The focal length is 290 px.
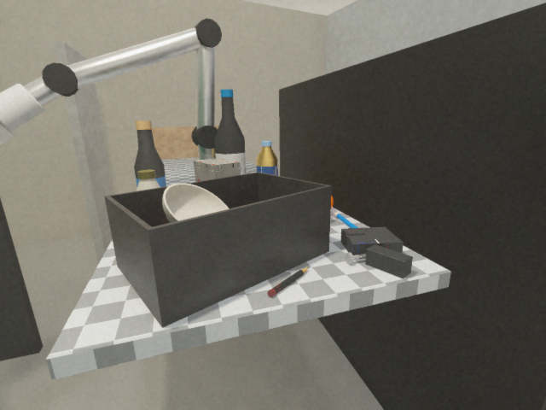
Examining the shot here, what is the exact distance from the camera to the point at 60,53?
148.1 cm

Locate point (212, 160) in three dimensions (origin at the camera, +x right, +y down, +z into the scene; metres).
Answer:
(-0.135, -0.100, 0.651)

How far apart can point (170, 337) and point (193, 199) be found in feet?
0.72

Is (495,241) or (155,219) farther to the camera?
(495,241)

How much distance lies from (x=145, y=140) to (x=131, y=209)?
0.19m

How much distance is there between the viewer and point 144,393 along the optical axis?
1.30 meters

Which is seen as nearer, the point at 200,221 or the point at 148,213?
the point at 200,221

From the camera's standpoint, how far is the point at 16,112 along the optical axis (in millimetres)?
604

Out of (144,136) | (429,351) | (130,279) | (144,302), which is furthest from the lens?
(429,351)

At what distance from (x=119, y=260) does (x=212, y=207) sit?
0.552 ft

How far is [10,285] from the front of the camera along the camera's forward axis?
141.8 centimetres

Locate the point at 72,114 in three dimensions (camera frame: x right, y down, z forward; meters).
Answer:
(-1.075, -0.488, 1.562)

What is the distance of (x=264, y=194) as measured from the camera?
2.040 ft

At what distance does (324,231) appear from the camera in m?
0.50

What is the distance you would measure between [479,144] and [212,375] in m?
1.42

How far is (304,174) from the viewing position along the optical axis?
1.74 m

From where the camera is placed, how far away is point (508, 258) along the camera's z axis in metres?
0.67
